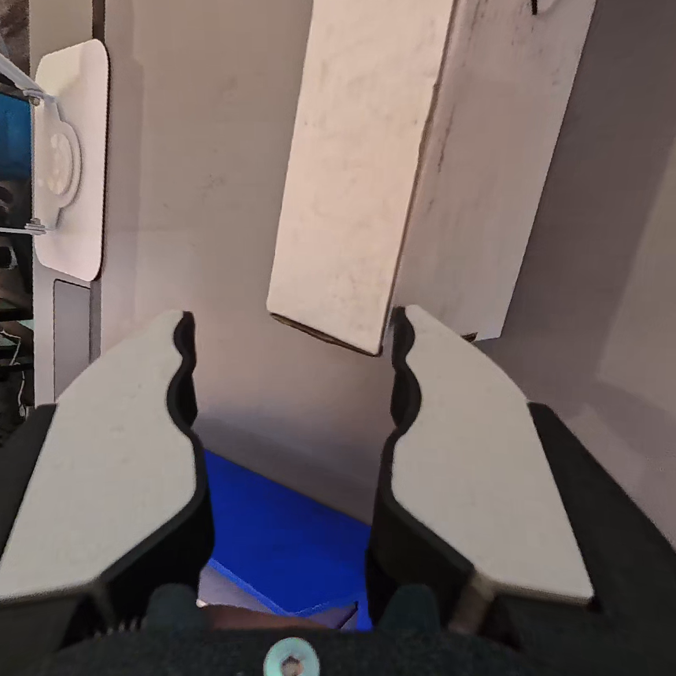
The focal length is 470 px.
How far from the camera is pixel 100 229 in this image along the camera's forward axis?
442 mm

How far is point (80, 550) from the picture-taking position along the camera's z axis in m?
0.061

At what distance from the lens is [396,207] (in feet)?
0.447

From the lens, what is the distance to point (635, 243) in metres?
0.195

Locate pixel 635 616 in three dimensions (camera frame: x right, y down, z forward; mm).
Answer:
(36, 34, 60)

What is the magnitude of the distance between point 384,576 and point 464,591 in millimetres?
174

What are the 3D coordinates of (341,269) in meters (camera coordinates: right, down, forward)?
(0.000, -0.022, 0.149)

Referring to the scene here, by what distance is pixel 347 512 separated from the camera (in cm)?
29.0

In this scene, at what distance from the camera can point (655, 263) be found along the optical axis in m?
0.192

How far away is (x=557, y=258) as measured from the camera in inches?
8.34

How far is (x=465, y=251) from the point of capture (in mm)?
167

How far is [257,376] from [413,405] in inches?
9.75

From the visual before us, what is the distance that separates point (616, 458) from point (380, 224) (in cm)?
14.8

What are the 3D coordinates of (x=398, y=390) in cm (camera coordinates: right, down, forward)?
(1.3, 1.2, 10.5)

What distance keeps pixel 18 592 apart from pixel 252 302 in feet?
0.912

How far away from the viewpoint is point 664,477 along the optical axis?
0.639 ft
